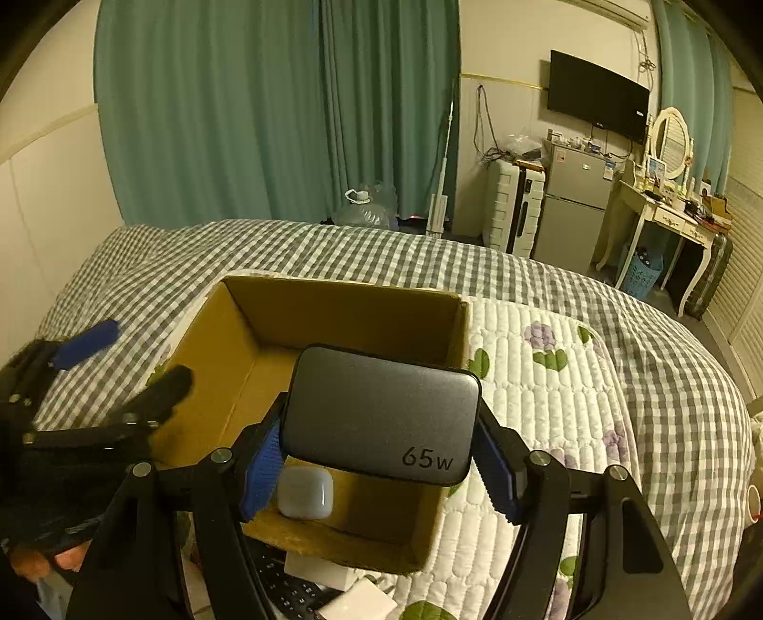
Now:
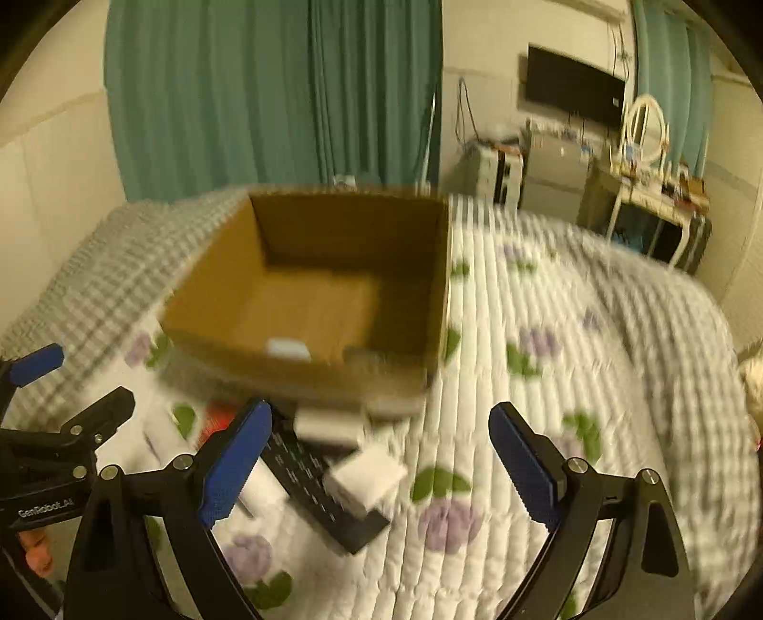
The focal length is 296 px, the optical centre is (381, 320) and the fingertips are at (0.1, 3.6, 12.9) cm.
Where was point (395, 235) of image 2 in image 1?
[401, 333]
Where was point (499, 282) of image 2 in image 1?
[521, 379]
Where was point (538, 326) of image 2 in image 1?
[558, 444]
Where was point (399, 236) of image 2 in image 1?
[407, 334]
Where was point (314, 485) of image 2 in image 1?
[307, 611]
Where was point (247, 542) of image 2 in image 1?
out of view
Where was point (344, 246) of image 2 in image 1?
[340, 338]
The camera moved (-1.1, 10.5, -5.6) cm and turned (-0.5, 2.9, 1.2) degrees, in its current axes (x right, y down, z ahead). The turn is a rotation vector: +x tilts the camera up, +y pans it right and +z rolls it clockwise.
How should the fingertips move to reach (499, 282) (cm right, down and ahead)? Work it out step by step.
Same point in image 1: (521, 379)
Lens distortion: too large to triangulate
Estimated depth ≈ 34.1 cm
Right of the camera ≈ 14.5 cm
Down from the camera ≈ -4.7 cm
From the fingertips = (right, down, depth) - fingertips = (14.5, -4.7, 34.1) - (0.1, 3.6, 12.9) = (14.4, -8.3, 21.2) cm
Between the fingers? no
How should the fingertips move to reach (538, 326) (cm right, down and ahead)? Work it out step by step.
Same point in image 1: (558, 444)
Lens distortion: too large to triangulate
Estimated depth ≈ 28.1 cm
Right of the camera ≈ 16.6 cm
Down from the camera ≈ 0.6 cm
From the fingertips = (right, down, depth) - fingertips = (16.6, 0.6, 28.1) - (0.1, 3.6, 12.9) = (16.5, -3.0, 15.2) cm
Between the fingers? no
